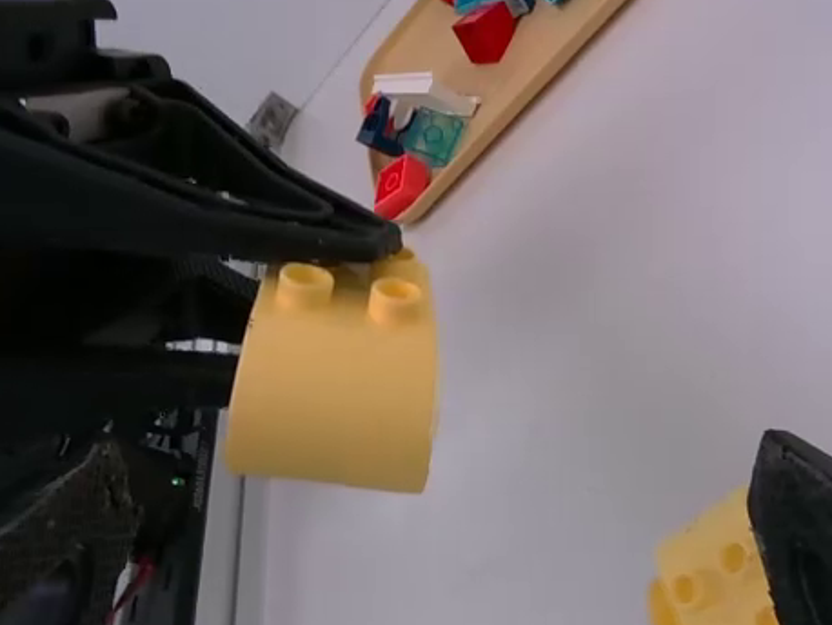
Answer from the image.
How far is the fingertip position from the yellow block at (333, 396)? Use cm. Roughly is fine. 2 cm
